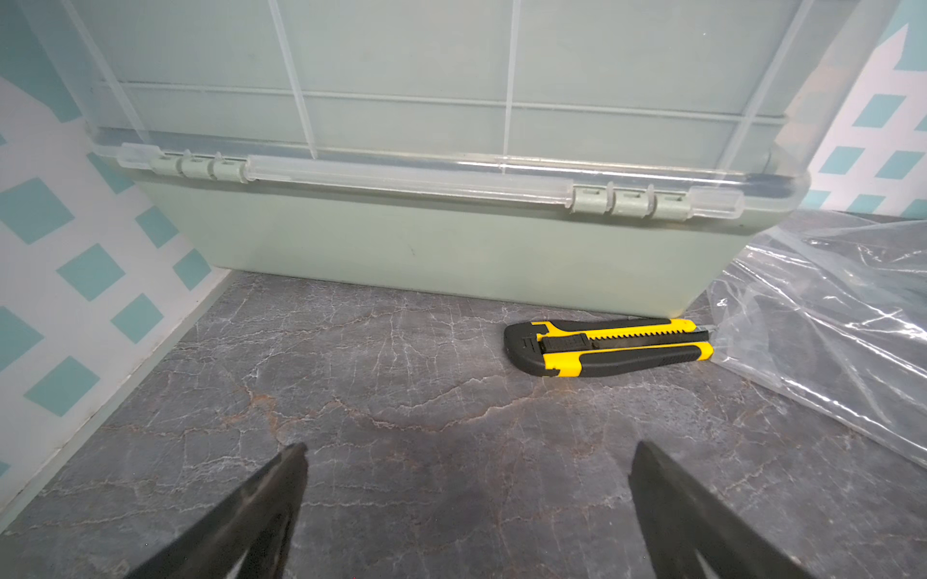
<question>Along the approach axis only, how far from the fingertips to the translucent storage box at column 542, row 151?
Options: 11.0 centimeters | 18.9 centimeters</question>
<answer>11.0 centimeters</answer>
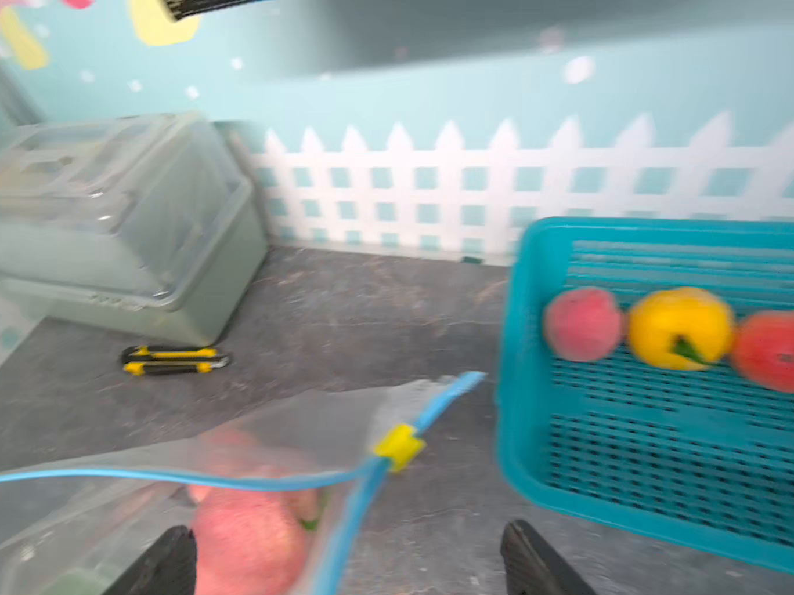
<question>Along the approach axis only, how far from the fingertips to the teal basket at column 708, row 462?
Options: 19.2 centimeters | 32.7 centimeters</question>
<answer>19.2 centimeters</answer>
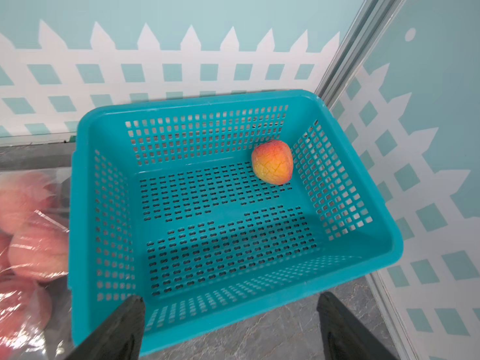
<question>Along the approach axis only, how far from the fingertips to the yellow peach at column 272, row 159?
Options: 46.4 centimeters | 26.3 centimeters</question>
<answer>26.3 centimeters</answer>
